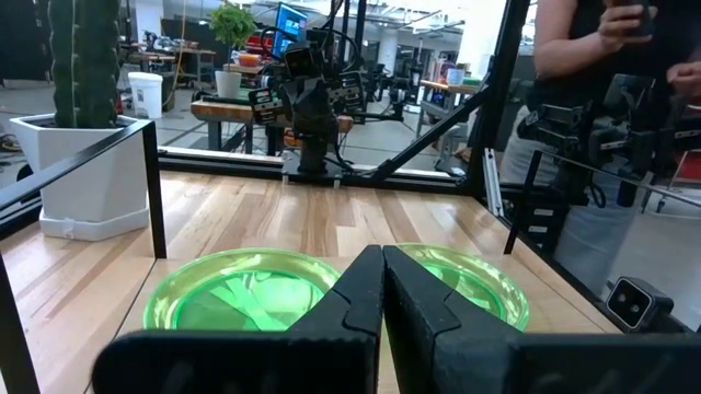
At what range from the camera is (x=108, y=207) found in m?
0.448

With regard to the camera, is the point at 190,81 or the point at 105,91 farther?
the point at 190,81

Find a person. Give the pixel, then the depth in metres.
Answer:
(613, 66), 0.764 metres

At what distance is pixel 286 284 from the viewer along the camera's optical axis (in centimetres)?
33.3

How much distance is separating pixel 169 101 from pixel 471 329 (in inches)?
228.88

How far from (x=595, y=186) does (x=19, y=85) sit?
7094 mm

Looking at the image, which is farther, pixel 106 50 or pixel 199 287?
pixel 106 50

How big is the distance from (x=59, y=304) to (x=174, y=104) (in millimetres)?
5519

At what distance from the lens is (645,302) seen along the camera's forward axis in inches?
14.85

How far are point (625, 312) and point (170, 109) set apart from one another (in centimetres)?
577.5

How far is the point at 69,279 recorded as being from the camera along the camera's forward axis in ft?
1.221

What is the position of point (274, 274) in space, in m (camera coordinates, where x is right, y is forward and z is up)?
(-0.076, 0.343, -0.071)

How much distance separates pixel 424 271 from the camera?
0.085 metres

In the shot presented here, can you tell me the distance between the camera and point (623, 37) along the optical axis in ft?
2.236

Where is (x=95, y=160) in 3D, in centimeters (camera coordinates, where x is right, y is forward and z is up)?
(-30.7, 42.0, 4.8)

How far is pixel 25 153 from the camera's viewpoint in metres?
0.424

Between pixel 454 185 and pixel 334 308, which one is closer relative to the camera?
pixel 334 308

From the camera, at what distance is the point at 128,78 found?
4583 millimetres
